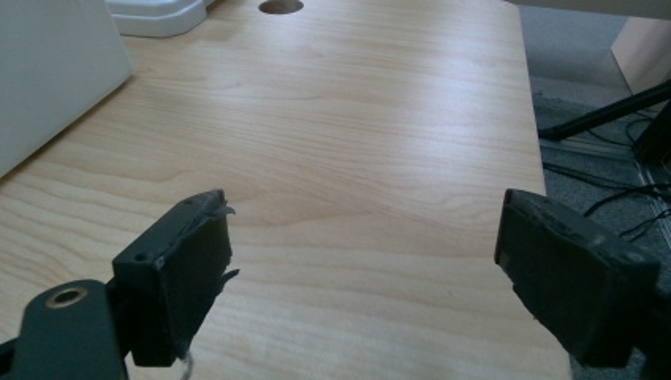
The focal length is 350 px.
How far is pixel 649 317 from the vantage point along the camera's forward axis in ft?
0.198

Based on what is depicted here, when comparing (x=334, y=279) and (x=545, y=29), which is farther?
(x=545, y=29)

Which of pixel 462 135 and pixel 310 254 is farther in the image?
pixel 462 135

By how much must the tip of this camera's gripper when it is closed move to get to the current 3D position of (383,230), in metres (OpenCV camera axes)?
(0.015, 0.013, 0.056)

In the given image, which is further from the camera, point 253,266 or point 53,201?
point 53,201

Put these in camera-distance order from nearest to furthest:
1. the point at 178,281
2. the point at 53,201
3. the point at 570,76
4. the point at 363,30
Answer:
the point at 178,281, the point at 53,201, the point at 363,30, the point at 570,76

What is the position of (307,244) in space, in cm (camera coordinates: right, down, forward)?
(-1.3, 2.6, 16.3)

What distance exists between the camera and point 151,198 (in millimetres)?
185

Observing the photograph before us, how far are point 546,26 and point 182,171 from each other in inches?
84.61

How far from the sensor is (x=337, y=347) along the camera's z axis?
0.131m

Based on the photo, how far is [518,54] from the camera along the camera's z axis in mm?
293

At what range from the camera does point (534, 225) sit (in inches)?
3.09

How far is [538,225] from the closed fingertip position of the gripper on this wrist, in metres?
0.051

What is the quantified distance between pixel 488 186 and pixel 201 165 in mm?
164

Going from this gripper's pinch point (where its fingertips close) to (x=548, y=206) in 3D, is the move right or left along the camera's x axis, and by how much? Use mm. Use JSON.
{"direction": "right", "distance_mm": 42}

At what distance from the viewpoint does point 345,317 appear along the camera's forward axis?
0.139 metres

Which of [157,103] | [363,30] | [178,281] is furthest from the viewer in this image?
[363,30]

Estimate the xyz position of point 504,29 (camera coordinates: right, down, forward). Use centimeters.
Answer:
(16.3, -15.5, 33.0)

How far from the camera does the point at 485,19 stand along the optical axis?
1.127ft

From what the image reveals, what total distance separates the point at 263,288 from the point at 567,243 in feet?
0.378

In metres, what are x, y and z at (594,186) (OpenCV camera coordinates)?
(0.758, -0.010, 0.997)

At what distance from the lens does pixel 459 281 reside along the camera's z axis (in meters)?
0.149

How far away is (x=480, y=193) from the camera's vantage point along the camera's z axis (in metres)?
0.184

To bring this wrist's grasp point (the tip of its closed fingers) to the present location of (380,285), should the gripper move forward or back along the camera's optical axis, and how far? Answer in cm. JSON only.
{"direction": "forward", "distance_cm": 3.6}

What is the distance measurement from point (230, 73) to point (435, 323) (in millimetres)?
237

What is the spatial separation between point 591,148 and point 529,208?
4.282 feet

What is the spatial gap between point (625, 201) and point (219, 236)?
120.2 cm
